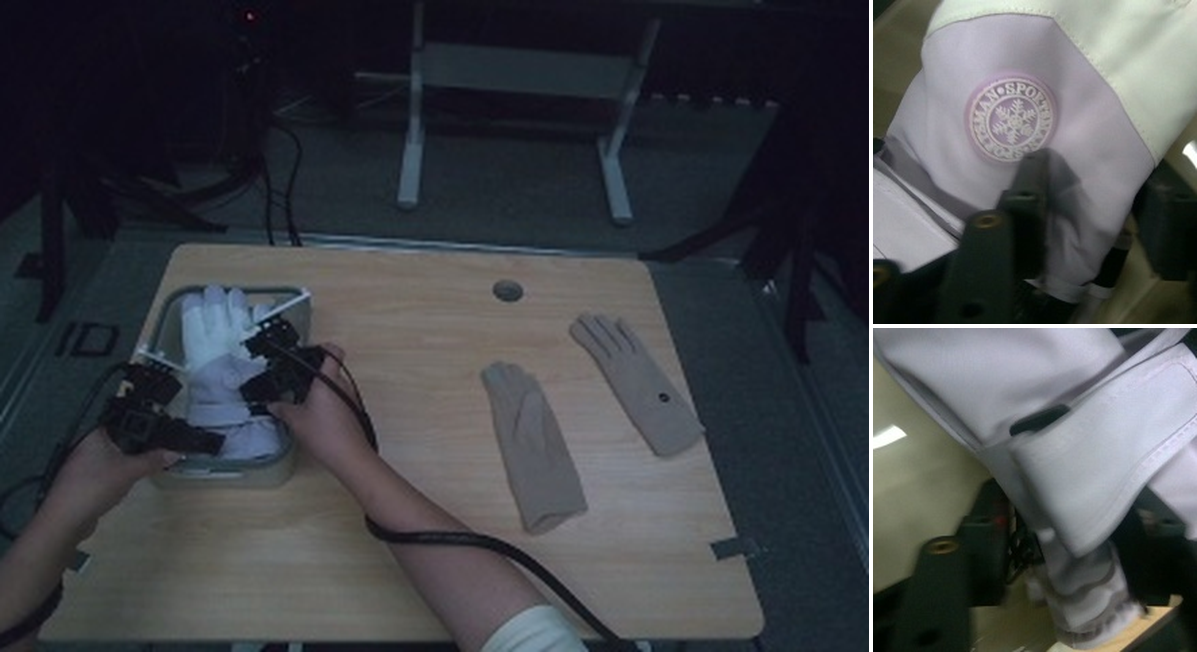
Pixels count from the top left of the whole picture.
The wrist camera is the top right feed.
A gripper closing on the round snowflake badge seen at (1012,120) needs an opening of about 27 mm.
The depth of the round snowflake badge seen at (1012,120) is 87 mm.
